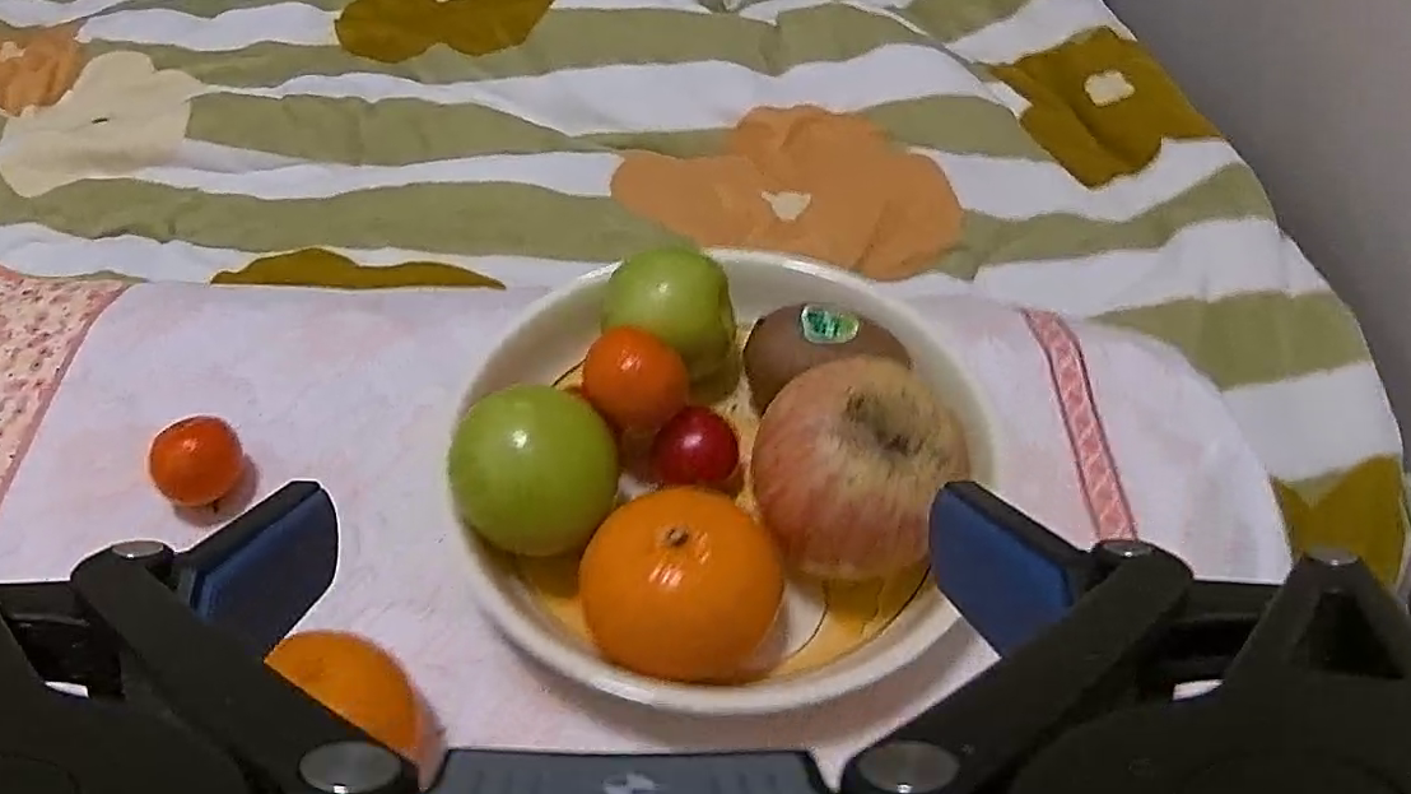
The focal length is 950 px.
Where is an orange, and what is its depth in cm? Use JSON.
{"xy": [678, 577], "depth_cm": 26.3}
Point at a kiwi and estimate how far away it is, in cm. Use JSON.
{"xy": [791, 342], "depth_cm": 34.4}
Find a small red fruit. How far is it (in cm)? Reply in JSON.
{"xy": [699, 446], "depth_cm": 32.6}
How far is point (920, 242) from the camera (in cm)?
71.2
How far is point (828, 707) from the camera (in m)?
0.277
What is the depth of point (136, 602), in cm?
7.7
